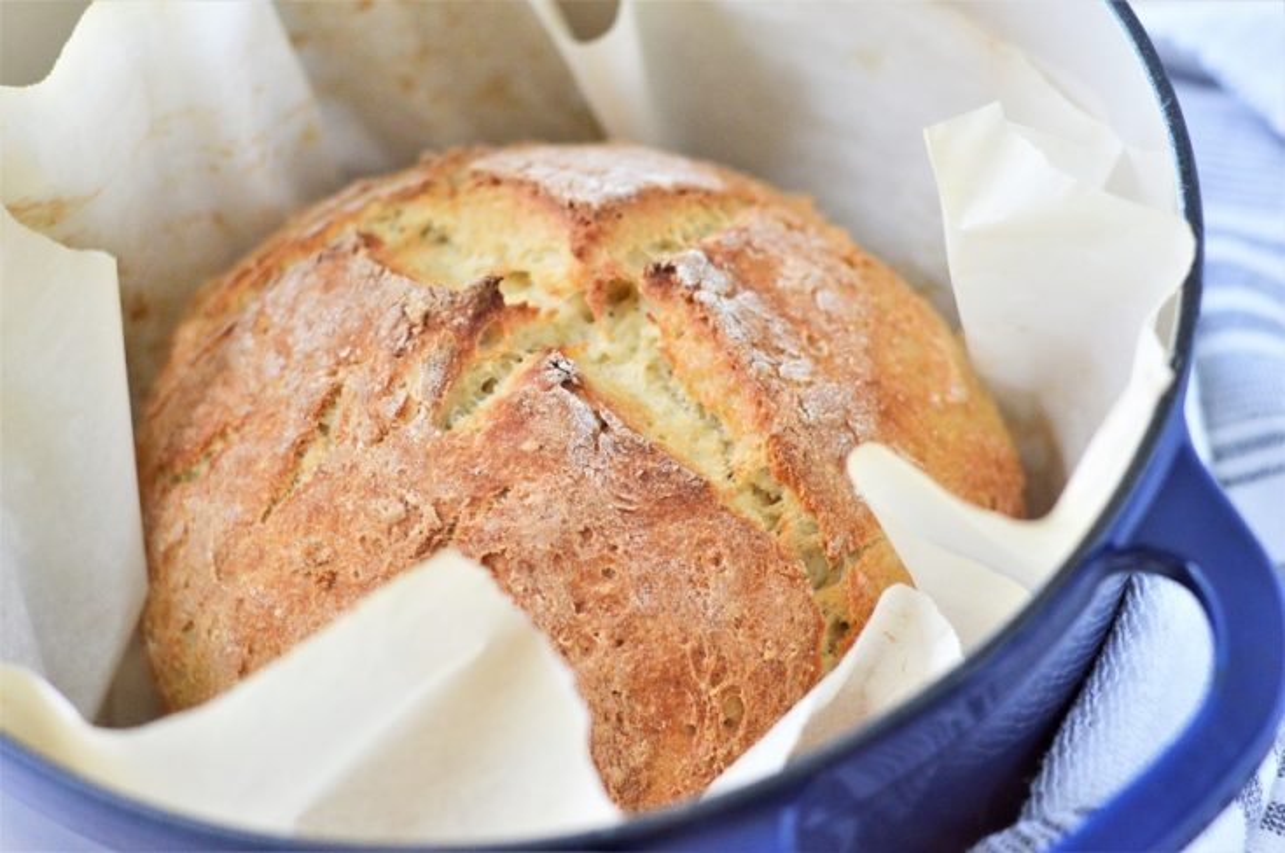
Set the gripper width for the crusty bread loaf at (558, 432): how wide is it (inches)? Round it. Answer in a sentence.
In reality, the crusty bread loaf at (558, 432) is 8 inches wide.
